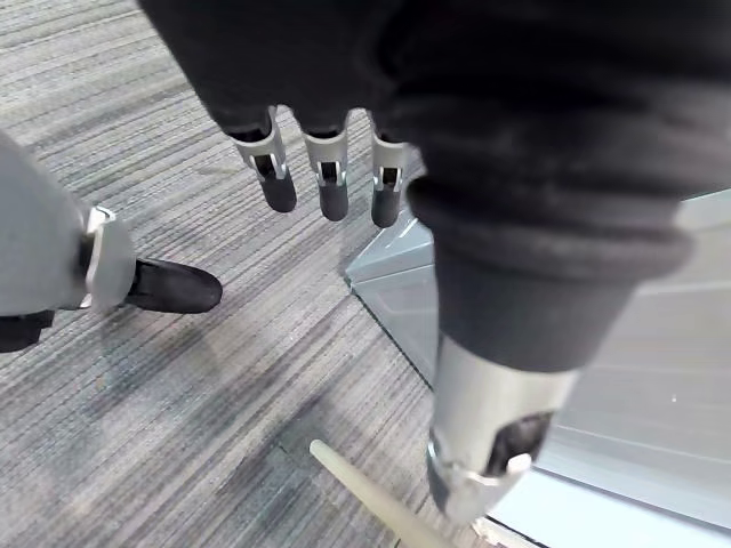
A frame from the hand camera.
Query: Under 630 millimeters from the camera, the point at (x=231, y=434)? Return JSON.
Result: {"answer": true}
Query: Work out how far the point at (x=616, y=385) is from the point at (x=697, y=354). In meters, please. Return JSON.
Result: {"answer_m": 0.095}
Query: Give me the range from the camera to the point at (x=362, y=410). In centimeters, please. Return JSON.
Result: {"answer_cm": 60.3}
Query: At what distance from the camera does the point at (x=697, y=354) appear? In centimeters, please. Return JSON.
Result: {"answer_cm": 27.4}
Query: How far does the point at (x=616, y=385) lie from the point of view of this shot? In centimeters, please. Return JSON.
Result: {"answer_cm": 35.5}
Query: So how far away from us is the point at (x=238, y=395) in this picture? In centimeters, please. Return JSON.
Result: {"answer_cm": 50.5}
